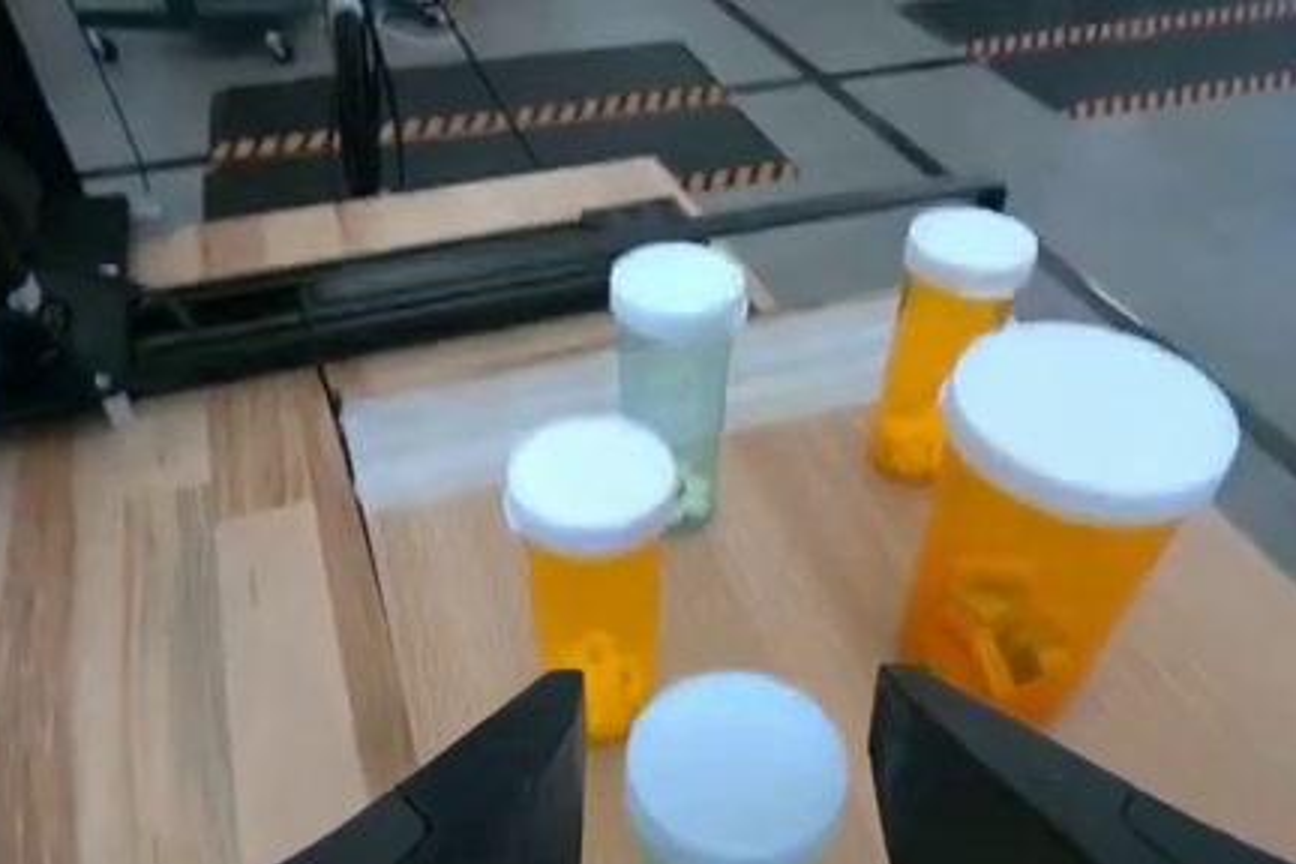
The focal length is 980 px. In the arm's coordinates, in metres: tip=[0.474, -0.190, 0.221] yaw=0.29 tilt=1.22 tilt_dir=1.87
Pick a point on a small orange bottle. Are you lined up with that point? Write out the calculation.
Small orange bottle: at (592, 586)
Going straight down, the gripper lands at: (731, 782)
Offset right in the image ≈ -0.019 m
Offset up in the image ≈ 0.043 m
Image right, in the arm's axes = (cos(yaw), sin(yaw)) = (cos(0.29), sin(0.29)) = (0.958, 0.286)
Image up, in the arm's axes = (-sin(yaw), cos(yaw)) = (-0.286, 0.958)
Move = offset right · image right + offset up · image up = -0.019 · (0.958, 0.286) + 0.043 · (-0.286, 0.958) = (-0.030, 0.036) m
Goal = tip + move = (0.474, -0.190) + (-0.030, 0.036) = (0.444, -0.154) m
Length of the move = √((-0.030)² + 0.036²) = 0.047 m
Lined up (within 0.02 m)? 0.047 ≥ 0.02, so no
